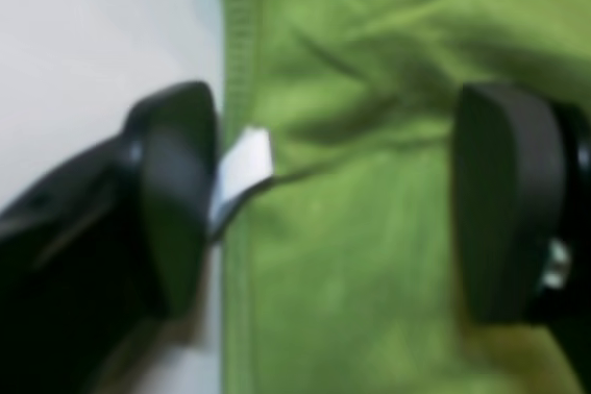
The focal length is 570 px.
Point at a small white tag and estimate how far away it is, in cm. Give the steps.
Location: (248, 161)
Edges: (209, 219), (269, 138)
Apparent size = sqrt((269 - 209)^2 + (219 - 138)^2) = 101 px
True size: about 1.9 cm
Distance from the camera = focal length * true size / apparent size = 570 * 1.9 / 101 = 10.7 cm
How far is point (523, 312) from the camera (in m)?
0.09
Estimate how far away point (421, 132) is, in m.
0.12
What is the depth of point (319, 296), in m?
0.12
